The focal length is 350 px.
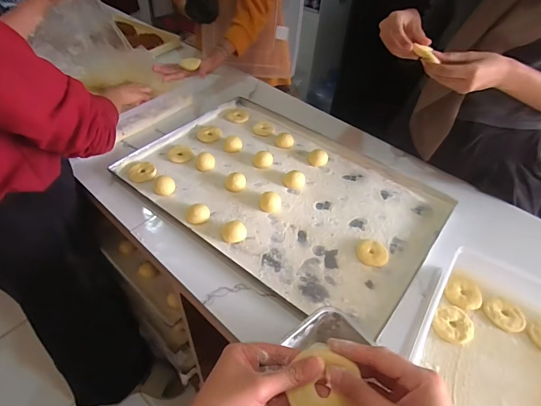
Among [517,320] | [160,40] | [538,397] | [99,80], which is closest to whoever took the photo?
[538,397]

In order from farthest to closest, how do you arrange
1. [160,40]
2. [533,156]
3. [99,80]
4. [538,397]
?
1. [160,40]
2. [99,80]
3. [533,156]
4. [538,397]

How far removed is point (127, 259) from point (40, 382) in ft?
2.523

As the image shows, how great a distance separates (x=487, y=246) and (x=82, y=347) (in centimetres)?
105.5

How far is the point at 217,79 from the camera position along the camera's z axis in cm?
103.8

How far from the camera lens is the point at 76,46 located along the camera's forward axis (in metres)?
0.825

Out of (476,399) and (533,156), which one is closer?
(476,399)

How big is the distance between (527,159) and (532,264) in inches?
8.30

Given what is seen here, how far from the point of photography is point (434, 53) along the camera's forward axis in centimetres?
56.8

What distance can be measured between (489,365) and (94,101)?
723 mm

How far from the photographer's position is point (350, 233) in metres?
0.655

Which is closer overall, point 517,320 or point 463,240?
point 517,320

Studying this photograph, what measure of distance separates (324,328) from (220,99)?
67.6 cm

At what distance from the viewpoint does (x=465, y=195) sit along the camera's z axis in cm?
73.0

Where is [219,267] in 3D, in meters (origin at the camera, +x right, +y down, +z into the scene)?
(-0.086, 0.110, 0.593)

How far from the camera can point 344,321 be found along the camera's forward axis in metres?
0.450

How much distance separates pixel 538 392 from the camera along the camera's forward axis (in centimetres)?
46.0

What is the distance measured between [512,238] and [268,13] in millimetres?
800

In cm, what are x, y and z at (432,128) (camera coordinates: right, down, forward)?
(33.8, -15.5, 72.9)

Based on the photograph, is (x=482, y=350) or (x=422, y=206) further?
(x=422, y=206)

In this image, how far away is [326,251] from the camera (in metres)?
0.628

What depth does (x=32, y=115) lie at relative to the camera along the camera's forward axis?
0.495 metres

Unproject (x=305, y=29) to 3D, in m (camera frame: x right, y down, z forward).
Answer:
(0.185, -0.926, 1.861)
